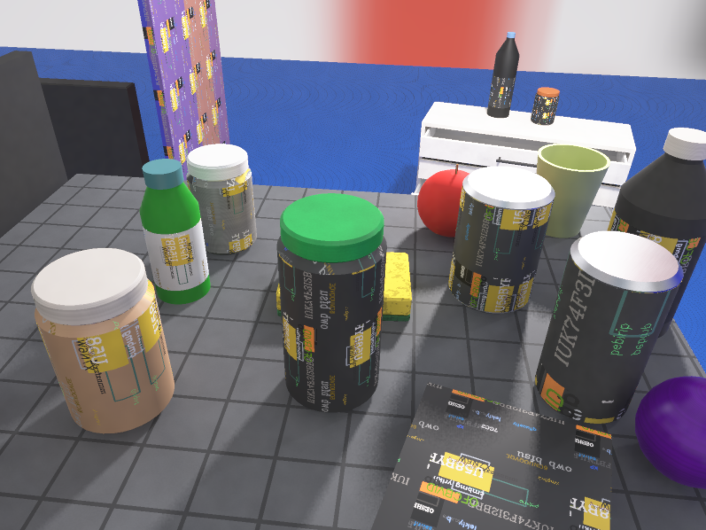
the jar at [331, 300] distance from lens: 33.8 centimetres
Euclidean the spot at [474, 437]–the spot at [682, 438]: 11.7 centimetres
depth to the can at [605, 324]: 34.7 centimetres
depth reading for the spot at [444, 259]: 56.8 centimetres
